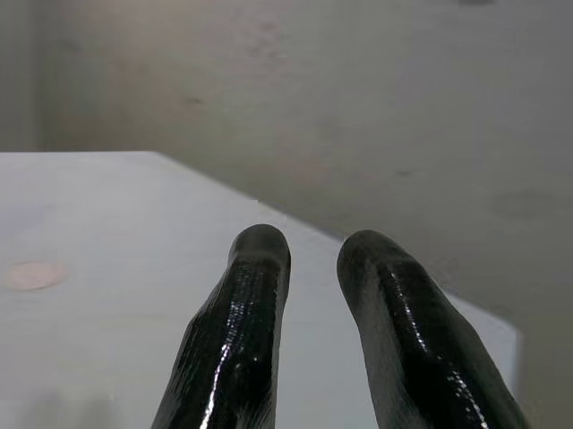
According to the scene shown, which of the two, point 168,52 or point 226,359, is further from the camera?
point 168,52

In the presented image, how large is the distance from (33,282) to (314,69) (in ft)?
2.11

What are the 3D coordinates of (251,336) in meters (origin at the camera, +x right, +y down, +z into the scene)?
(-0.006, 0.020, 0.059)

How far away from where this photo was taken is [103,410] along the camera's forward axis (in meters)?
0.22

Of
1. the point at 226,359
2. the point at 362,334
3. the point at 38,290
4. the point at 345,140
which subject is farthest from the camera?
the point at 345,140

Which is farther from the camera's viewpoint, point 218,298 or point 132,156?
point 132,156

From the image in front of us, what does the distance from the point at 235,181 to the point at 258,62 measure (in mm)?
276

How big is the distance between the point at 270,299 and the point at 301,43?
0.79m

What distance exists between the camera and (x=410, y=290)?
6.8cm

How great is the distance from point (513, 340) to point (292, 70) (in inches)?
25.30

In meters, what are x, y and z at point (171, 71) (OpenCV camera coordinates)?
(-0.313, -0.371, 0.947)

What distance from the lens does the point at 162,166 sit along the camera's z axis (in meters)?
0.76

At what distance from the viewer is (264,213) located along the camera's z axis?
0.67m

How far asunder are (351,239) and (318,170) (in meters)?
0.71

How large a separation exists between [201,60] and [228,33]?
3.90 inches

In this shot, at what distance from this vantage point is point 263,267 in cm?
7.4

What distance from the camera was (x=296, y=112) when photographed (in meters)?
0.79

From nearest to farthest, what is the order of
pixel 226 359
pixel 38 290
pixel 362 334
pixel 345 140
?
pixel 226 359 < pixel 362 334 < pixel 38 290 < pixel 345 140

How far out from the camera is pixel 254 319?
0.202 ft

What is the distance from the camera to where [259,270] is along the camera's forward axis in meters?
0.07

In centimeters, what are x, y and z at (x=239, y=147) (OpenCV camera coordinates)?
(-11.9, -14.9, 84.7)

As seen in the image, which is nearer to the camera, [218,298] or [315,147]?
[218,298]

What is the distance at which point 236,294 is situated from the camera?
2.57 inches
